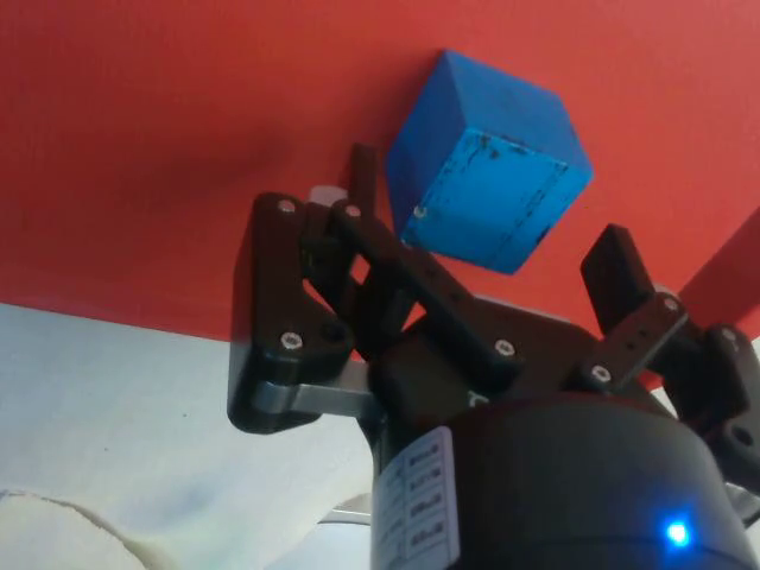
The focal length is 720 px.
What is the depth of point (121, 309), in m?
0.324
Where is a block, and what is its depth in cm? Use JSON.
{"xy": [487, 163], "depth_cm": 21.9}
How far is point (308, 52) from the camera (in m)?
0.253
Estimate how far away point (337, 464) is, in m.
0.436
